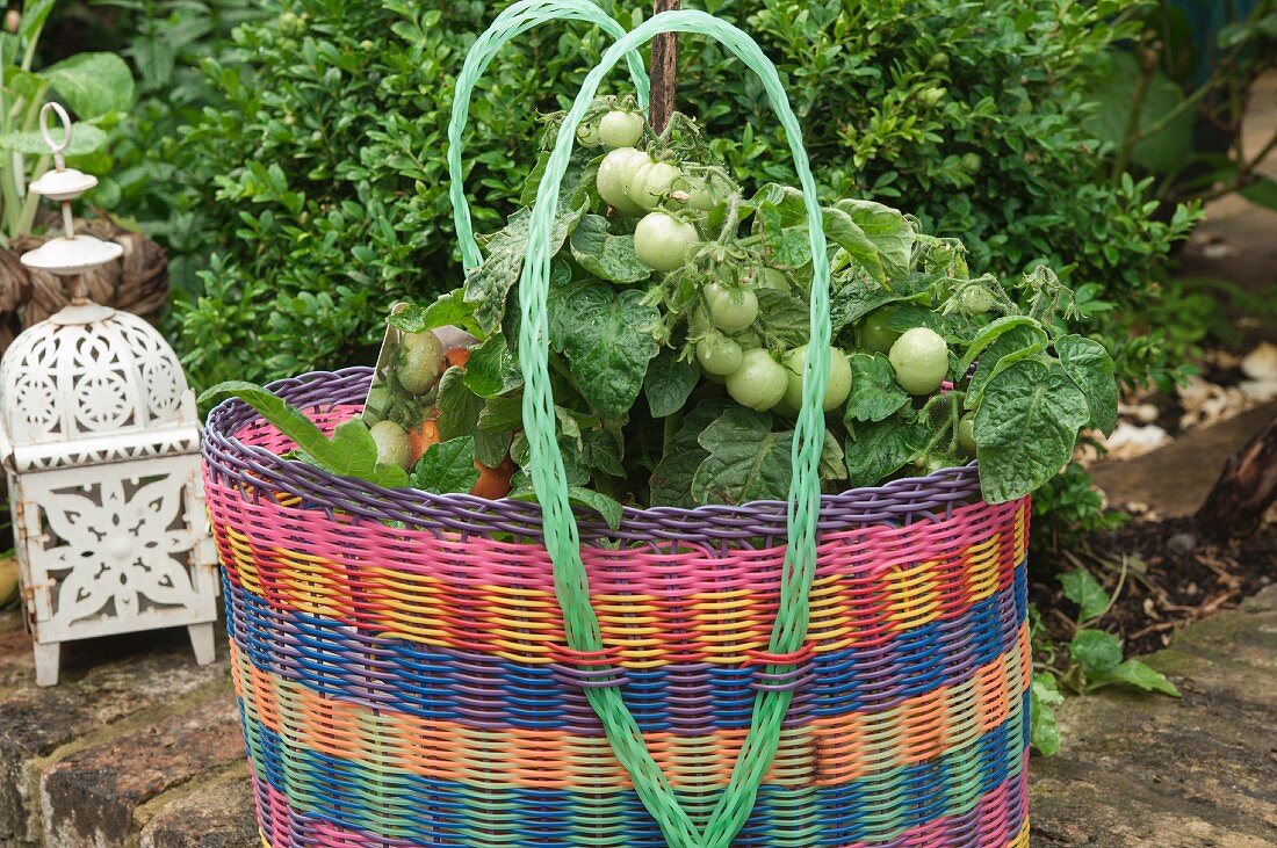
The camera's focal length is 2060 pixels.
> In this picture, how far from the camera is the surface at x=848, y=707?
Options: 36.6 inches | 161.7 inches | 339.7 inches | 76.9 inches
36.6 inches
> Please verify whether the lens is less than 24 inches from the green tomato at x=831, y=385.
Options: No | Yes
No
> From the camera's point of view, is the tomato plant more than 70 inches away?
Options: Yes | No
No
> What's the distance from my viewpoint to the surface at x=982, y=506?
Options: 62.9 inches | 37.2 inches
37.2 inches
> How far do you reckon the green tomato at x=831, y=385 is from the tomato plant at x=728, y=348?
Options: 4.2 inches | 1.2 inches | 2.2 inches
2.2 inches
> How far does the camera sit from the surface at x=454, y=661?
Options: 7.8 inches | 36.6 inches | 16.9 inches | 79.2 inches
36.6 inches
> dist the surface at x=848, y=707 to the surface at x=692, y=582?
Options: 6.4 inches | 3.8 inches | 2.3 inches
3.8 inches
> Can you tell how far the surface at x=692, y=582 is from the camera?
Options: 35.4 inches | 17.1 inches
35.4 inches
